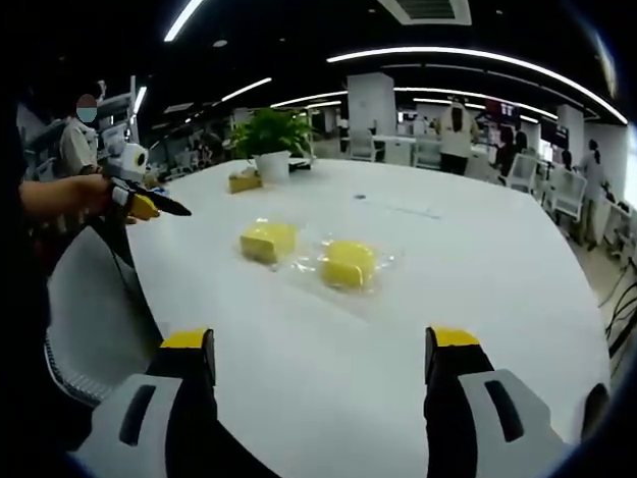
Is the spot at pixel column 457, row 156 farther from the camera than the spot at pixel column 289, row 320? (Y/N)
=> Y
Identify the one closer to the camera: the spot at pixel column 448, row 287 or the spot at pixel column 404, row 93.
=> The spot at pixel column 448, row 287 is nearer.
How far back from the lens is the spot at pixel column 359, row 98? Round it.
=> Around 472 centimetres.
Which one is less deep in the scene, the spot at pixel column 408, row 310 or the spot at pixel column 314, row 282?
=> The spot at pixel column 408, row 310 is closer to the camera.
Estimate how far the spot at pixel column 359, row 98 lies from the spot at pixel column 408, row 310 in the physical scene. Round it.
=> ~593 centimetres
